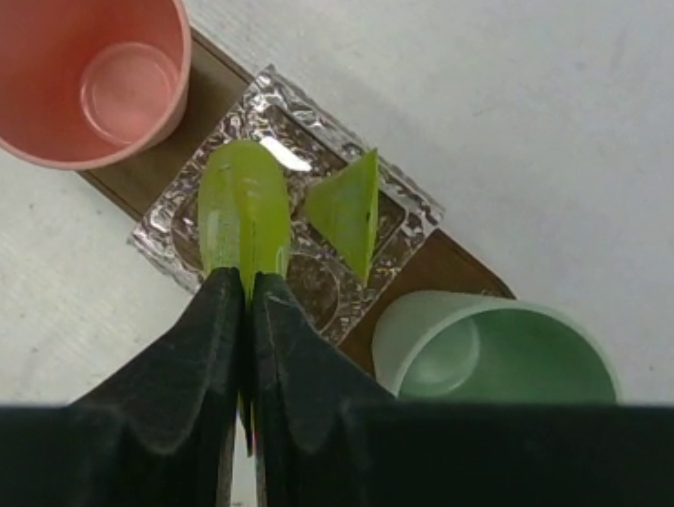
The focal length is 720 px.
(1) how far away is the spot at pixel <382, 15> from the camera in this shot
A. 2.3 inches
B. 16.0 inches
C. 8.4 inches
D. 4.4 inches
Solution: B
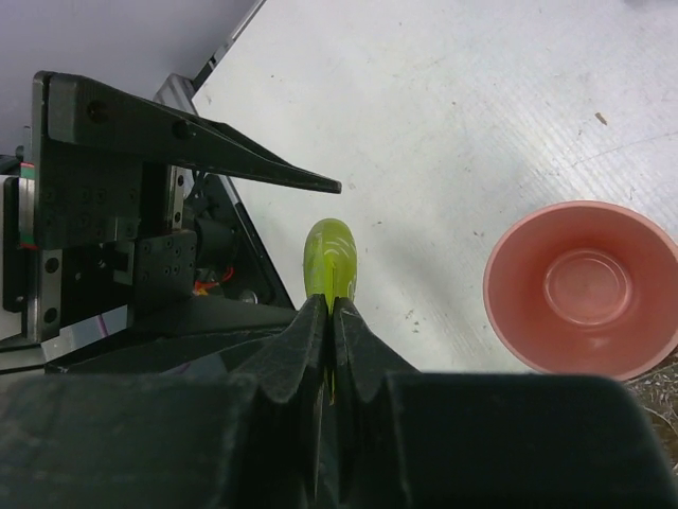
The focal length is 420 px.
(2) how far away is the spot at pixel <447, 304> from the camera in this shot
A. 10.6 inches
B. 15.3 inches
C. 22.0 inches
Solution: B
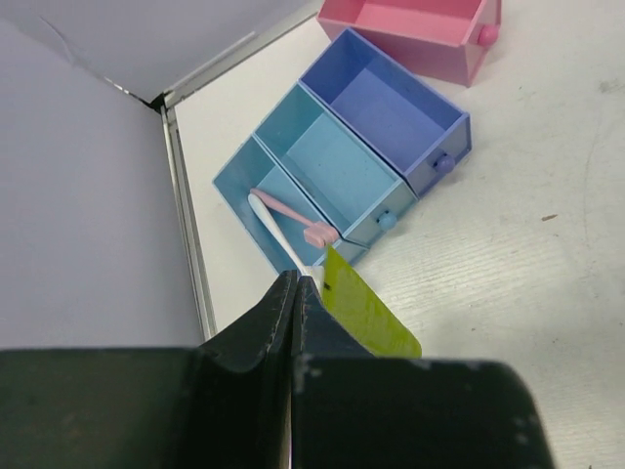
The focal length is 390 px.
(3) how far away is the spot at pixel <418, 66> from the camera in this shot
A. 30.8 inches
B. 8.3 inches
C. 59.4 inches
D. 16.0 inches
Solution: D
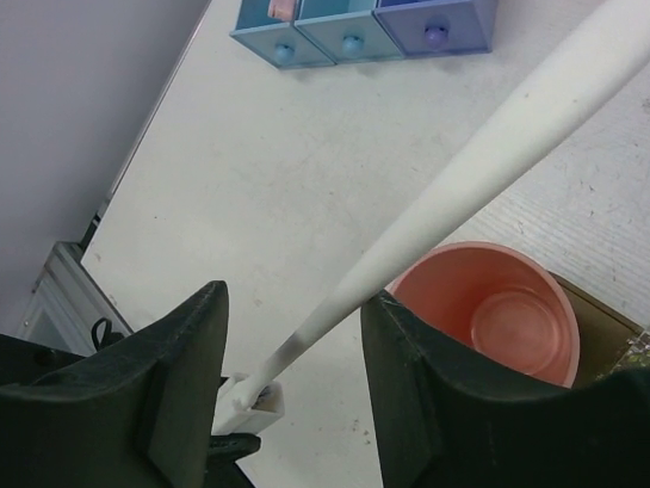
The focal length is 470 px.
(4) how far away is the spot at pixel <322, 253> from the camera in this shot
A. 35.5 inches
B. 17.3 inches
Solution: B
